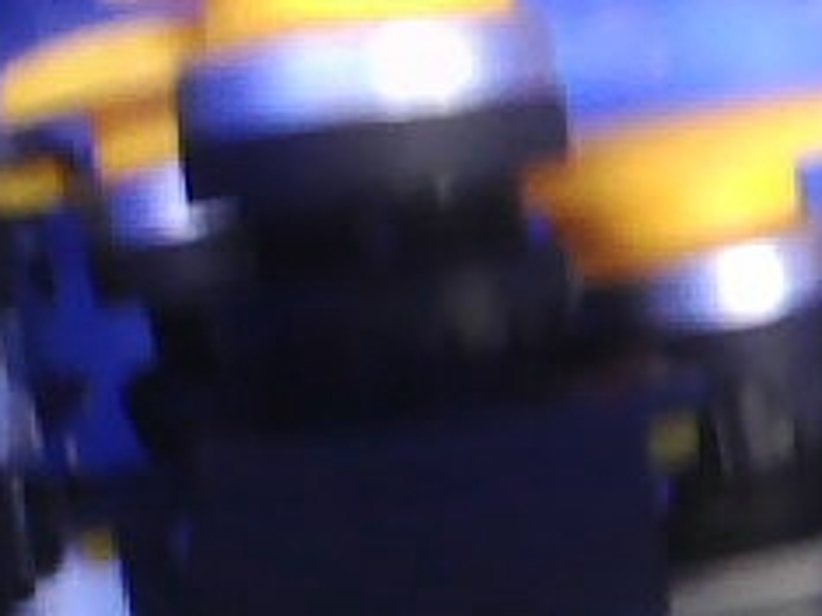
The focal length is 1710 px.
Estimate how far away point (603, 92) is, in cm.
17.8
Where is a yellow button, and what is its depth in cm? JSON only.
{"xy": [652, 190], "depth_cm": 14.6}
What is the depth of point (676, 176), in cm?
14.6
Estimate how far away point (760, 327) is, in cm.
14.7
